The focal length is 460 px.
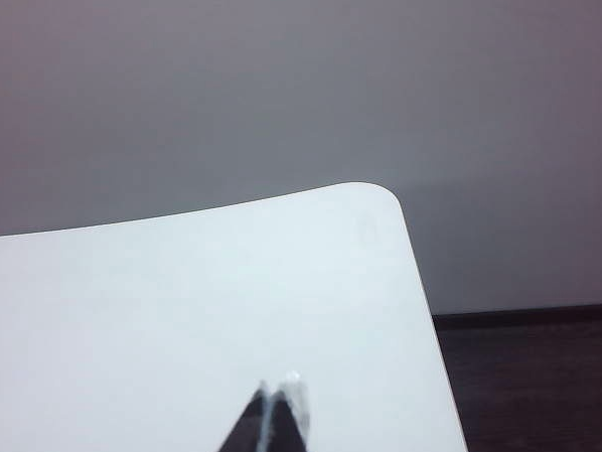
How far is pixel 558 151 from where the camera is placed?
0.82 metres

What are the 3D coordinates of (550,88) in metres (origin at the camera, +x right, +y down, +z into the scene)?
(0.406, -0.225, 0.742)

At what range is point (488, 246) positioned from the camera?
0.97 metres

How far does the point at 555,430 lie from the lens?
3.278ft

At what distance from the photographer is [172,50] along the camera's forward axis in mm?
717

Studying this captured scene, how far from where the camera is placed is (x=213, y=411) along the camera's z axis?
0.30m

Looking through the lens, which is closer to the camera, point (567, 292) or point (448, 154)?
point (448, 154)

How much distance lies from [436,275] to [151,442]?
0.83 metres

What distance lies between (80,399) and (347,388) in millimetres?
188

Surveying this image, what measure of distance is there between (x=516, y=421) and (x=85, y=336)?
3.251 ft

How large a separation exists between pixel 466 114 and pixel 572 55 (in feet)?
0.57

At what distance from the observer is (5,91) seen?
76.3 cm

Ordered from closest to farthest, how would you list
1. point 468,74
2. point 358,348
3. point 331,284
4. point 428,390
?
point 428,390 < point 358,348 < point 331,284 < point 468,74

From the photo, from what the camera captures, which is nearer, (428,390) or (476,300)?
(428,390)

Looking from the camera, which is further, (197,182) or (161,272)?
(197,182)

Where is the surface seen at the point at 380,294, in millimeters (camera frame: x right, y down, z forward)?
(63, 54, 361)

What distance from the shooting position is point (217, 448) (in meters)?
0.28

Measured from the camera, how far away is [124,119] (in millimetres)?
792

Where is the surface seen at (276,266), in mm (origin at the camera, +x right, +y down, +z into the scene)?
(-22, 35, 402)

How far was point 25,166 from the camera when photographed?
33.72 inches

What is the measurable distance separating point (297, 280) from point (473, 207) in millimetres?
626

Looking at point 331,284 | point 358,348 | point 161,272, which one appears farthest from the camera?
point 161,272

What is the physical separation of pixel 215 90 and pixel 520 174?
57.2 centimetres
